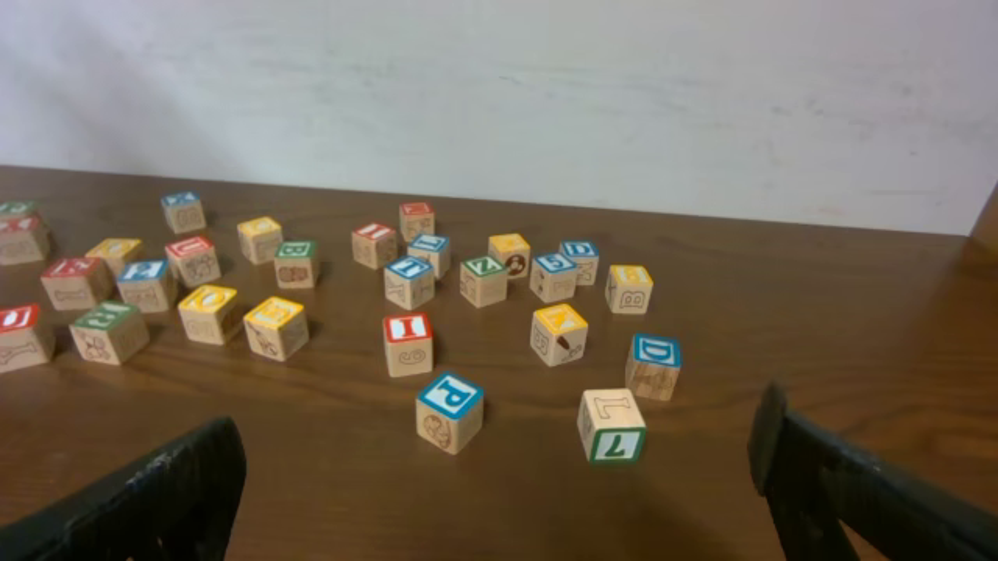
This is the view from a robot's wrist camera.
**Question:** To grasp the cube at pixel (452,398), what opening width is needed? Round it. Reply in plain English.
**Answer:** Somewhere near 0.04 metres.

